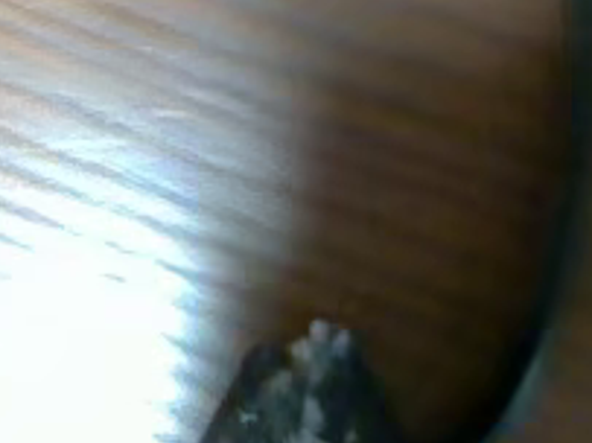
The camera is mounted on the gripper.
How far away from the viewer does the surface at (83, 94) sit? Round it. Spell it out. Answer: ten centimetres
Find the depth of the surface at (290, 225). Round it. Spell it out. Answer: ten centimetres
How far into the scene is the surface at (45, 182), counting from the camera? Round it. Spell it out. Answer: ten centimetres
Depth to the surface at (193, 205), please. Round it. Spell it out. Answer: ten centimetres
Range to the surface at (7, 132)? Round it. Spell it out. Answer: ten centimetres
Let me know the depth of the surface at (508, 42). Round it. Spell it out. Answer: nine centimetres
